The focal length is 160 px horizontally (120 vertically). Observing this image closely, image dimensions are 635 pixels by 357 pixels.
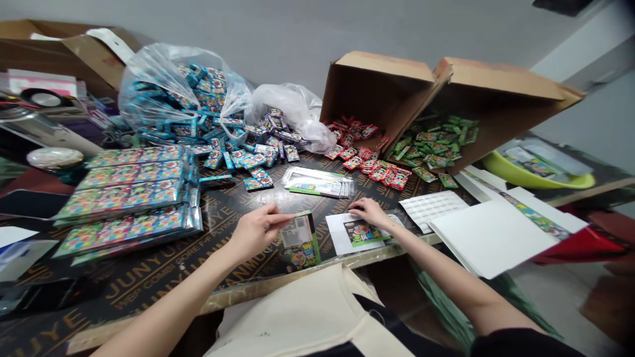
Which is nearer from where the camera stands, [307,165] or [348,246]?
[348,246]

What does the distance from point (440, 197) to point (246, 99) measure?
0.836m

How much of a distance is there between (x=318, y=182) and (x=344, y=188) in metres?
0.093

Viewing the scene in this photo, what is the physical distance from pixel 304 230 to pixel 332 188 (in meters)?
0.249

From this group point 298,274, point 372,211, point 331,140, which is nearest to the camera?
point 298,274

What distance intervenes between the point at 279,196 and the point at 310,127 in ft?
1.228

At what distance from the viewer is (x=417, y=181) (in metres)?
0.642

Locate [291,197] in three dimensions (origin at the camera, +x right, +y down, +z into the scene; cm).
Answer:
(-9.5, 8.6, 50.9)

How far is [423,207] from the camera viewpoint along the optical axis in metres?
0.533

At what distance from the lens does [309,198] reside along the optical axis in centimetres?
50.9

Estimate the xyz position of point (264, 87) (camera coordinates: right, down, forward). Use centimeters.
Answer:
(-19.8, -41.4, 54.2)

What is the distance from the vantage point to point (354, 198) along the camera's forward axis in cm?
53.5

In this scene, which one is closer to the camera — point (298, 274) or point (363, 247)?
point (298, 274)

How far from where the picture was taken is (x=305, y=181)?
54.3 centimetres

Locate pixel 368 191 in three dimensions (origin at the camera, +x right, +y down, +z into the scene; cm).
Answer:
(17.2, 6.8, 56.8)

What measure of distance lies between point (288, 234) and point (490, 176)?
34.39 inches

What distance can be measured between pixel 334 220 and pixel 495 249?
433 millimetres

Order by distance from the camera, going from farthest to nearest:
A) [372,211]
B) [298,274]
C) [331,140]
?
[331,140] → [372,211] → [298,274]

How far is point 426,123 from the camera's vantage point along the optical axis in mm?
689

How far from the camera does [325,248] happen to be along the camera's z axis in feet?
1.345

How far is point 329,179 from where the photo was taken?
1.866 feet

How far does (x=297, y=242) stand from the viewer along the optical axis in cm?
32.7
